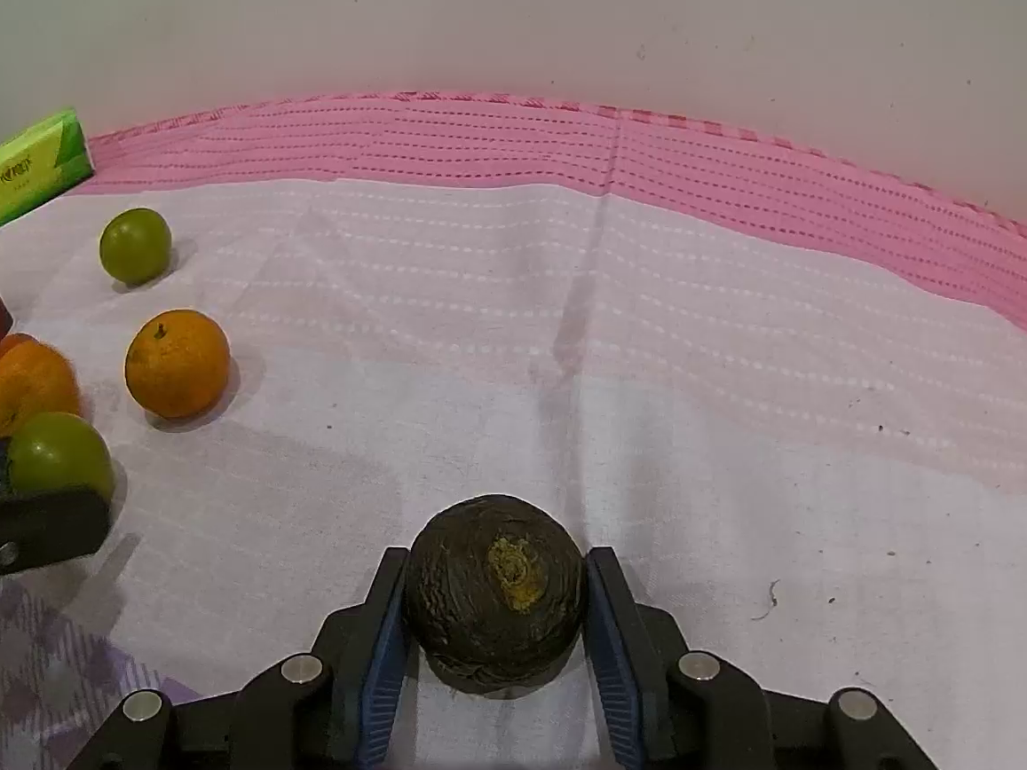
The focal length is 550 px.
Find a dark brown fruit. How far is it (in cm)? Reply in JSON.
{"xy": [493, 588], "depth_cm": 9.6}
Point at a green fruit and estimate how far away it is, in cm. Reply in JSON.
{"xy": [134, 247], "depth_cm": 19.5}
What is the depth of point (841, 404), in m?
0.160
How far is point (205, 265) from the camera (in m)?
0.216
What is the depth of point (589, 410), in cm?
15.6
